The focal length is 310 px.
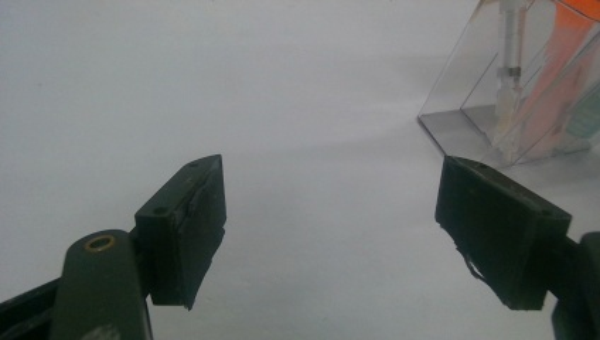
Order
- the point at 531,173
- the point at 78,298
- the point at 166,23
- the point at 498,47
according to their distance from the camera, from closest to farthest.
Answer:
the point at 78,298, the point at 498,47, the point at 531,173, the point at 166,23

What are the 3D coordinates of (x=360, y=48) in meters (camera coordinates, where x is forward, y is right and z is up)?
(0.286, 0.056, 0.113)

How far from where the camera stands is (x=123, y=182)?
16.7 centimetres

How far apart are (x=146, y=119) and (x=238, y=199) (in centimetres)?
8.6

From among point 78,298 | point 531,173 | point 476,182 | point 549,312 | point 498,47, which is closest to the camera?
point 78,298

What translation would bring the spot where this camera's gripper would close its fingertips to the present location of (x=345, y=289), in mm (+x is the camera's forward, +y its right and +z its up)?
(33, 12, -54)

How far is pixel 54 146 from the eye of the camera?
0.577 feet

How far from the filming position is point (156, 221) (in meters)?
0.063

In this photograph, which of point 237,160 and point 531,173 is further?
point 531,173

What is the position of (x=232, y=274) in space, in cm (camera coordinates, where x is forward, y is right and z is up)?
(14.3, -3.1, -4.8)

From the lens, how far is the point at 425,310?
143 mm

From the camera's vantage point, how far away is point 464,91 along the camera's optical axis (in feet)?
0.708

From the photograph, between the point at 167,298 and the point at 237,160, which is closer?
the point at 167,298

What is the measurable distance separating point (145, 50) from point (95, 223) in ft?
0.511

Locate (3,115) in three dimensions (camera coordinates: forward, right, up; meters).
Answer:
(0.186, -0.180, 0.033)

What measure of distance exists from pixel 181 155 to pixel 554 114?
21.8 cm

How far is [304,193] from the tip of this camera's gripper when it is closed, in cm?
6.6

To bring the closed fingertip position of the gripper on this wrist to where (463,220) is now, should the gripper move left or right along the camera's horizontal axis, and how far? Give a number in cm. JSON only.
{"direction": "right", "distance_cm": 3.8}

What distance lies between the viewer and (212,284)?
139mm

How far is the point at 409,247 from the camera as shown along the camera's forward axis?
16.3cm

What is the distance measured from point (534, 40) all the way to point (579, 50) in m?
0.020

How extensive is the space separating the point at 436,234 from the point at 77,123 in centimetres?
22.4

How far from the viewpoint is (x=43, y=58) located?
222 mm

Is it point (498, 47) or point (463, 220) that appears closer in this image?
point (463, 220)

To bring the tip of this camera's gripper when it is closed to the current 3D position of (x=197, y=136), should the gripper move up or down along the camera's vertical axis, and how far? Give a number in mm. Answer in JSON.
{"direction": "up", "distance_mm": 23}

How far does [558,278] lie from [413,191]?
0.121m

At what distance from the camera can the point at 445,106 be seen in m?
0.231
